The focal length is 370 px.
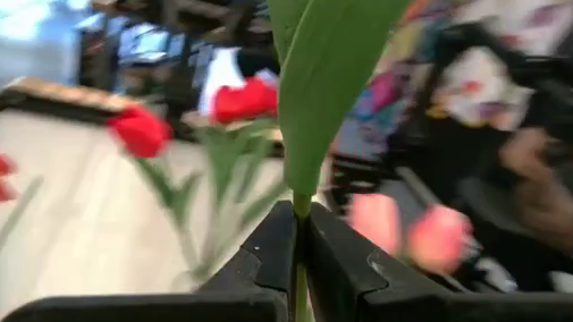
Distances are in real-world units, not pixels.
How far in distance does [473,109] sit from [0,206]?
2605mm

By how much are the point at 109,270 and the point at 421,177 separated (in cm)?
266.7

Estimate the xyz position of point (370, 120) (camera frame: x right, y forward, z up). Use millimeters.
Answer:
(771, 3454, 375)

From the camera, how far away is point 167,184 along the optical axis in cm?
32.8

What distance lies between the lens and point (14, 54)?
262.3cm

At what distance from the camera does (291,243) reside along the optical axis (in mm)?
78

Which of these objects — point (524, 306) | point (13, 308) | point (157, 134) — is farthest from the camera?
point (13, 308)

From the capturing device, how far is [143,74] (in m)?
2.464

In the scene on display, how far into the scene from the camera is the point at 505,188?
6.553ft

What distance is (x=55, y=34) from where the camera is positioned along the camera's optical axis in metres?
3.176

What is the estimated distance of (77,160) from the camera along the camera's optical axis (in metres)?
0.684

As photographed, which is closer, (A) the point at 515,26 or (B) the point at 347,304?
(B) the point at 347,304

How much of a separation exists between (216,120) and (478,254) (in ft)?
6.833

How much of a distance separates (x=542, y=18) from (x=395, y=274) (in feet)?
8.685

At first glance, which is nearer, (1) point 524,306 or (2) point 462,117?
(1) point 524,306

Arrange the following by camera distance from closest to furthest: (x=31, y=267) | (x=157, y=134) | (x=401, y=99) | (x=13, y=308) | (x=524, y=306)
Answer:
(x=524, y=306)
(x=157, y=134)
(x=13, y=308)
(x=31, y=267)
(x=401, y=99)

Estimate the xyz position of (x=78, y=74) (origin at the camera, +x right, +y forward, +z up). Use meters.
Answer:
(-1.409, 2.389, 0.589)

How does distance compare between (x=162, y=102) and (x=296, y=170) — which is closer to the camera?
(x=296, y=170)

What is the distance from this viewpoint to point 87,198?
23.96 inches

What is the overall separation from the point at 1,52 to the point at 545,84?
330.3 cm

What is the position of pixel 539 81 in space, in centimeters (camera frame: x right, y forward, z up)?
(44.6, 66.8, 14.2)

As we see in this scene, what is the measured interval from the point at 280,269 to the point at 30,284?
526 mm

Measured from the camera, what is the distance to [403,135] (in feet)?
3.238
